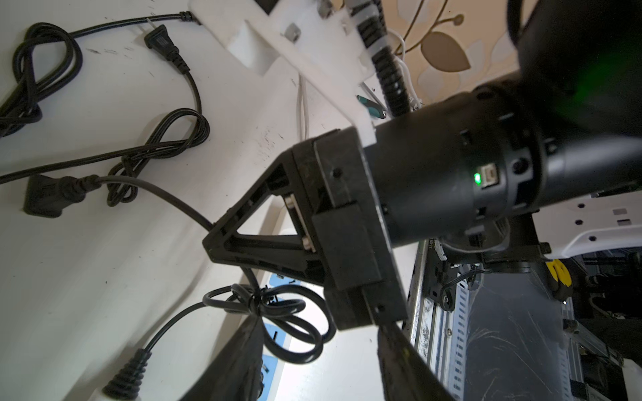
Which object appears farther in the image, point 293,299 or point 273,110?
point 273,110

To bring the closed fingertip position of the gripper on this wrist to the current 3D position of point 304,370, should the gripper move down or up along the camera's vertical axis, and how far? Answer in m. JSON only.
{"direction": "down", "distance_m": 0.129}

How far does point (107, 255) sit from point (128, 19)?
0.244 m

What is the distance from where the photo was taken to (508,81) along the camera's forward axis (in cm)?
9.1

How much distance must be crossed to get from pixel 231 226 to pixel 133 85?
233mm

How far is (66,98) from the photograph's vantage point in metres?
0.211

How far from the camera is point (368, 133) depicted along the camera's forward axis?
0.087 m

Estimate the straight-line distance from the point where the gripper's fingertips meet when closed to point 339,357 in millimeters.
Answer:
223

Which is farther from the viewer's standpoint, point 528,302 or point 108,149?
point 528,302

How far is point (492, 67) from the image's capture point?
44.3 centimetres

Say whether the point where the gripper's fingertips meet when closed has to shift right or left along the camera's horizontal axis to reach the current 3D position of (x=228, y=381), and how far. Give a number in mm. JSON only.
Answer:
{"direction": "left", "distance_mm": 26}

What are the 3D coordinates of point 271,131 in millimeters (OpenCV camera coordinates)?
(-66, -88, 307)

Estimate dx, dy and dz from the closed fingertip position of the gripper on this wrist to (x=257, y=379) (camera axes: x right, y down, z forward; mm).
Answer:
(-25, 16, -7)

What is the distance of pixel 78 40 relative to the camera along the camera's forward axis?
0.227 metres

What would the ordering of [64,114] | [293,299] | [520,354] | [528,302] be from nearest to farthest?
[293,299] → [64,114] → [520,354] → [528,302]

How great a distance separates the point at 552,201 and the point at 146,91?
1.129 feet

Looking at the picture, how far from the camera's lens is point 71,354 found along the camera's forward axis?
0.568 ft

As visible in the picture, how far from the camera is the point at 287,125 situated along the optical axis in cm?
32.2

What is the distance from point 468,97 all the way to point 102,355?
29.8 centimetres

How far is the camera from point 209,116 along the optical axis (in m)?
0.272

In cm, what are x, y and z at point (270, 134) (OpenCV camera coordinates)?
(-6.7, -8.3, 30.5)

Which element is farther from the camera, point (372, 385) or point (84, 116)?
point (372, 385)

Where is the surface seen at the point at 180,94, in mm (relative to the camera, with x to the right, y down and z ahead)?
(-163, -116, 263)

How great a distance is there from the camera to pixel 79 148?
0.206m

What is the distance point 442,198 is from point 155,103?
0.972 feet

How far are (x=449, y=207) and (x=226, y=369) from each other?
0.300 feet

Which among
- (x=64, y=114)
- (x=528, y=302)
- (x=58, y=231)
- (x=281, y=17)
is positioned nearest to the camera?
(x=281, y=17)
